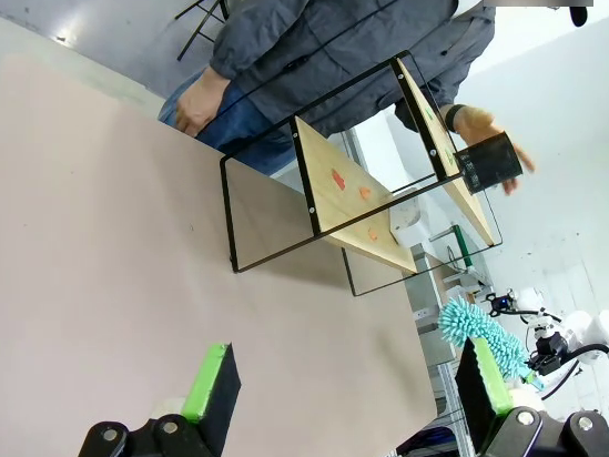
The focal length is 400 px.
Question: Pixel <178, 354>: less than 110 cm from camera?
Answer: yes

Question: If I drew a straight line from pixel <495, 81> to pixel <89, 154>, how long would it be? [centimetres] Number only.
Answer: 250.0

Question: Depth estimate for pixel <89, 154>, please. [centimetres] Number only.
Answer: 44.8

